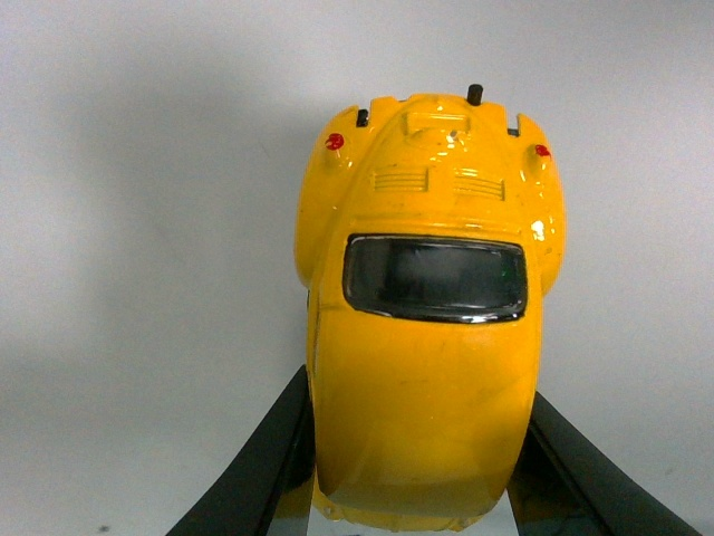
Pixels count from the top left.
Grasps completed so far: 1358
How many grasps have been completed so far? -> So far, 1358 grasps have been completed.
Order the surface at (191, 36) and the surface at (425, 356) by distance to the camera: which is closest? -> the surface at (425, 356)
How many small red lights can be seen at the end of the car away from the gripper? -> Two red lights
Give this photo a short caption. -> Yellow toy car between gripper fingers
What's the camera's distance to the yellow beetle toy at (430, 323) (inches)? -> 2.6 inches
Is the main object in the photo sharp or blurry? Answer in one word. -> Sharp
